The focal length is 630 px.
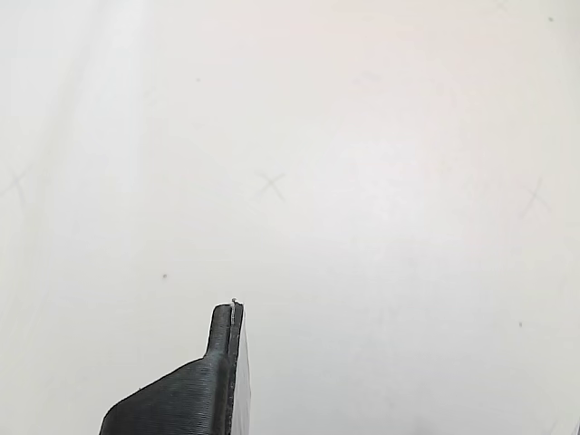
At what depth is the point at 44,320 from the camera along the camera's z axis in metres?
0.209

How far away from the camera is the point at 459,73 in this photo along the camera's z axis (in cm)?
25.8

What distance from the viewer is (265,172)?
0.235 meters

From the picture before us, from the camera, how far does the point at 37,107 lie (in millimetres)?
241

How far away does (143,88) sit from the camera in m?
0.246

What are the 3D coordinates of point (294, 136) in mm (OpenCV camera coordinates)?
(-5, -32, 241)

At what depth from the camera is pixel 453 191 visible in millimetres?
237

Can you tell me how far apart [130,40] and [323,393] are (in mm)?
169

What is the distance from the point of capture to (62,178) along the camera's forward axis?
23.0cm

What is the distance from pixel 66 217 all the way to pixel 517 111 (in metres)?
0.192

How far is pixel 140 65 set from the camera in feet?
0.820

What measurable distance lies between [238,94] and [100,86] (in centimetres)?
6.0

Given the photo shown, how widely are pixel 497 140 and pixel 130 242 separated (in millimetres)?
152

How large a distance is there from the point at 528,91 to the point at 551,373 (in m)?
0.124

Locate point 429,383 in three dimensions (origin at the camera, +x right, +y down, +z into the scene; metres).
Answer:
(0.043, 0.057, 0.209)

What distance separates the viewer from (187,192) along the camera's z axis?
230mm

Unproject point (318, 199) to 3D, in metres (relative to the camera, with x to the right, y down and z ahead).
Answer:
(0.004, -0.007, 0.232)

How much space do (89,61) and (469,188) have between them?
0.169 m
